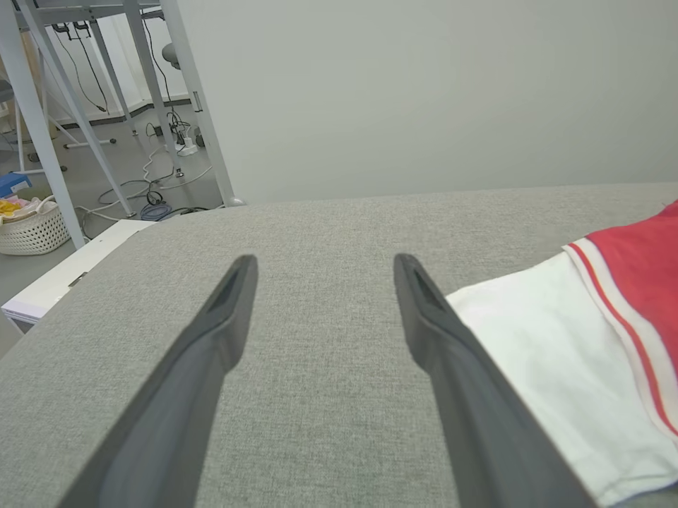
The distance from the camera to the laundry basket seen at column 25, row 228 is 98 cm.
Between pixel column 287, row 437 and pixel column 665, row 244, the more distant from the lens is pixel column 665, row 244.
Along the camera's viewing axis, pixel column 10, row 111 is 190 cm out.
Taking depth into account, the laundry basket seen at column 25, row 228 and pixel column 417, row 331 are 135 cm apart.
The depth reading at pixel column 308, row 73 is 54 cm.
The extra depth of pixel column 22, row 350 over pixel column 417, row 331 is 18 cm.
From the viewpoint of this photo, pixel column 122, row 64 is 233 cm away.
